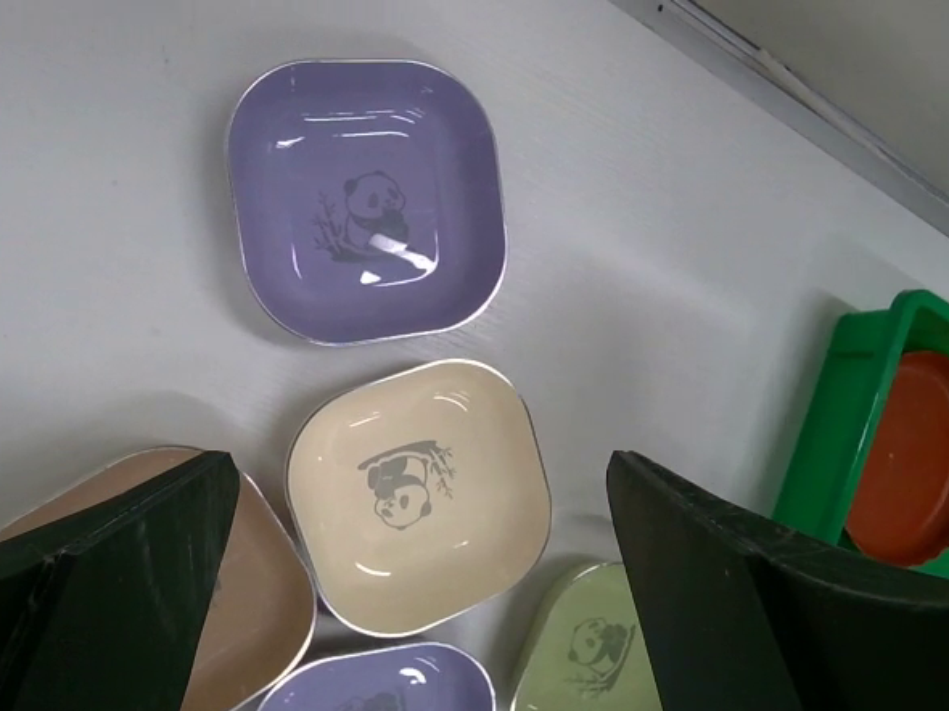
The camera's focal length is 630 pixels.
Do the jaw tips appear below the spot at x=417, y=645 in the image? no
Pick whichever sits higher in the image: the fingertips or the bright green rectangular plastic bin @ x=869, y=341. the bright green rectangular plastic bin @ x=869, y=341
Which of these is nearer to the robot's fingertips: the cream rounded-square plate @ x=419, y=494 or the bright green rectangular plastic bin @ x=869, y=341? cream rounded-square plate
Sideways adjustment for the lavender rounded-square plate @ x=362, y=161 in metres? left: 0.039
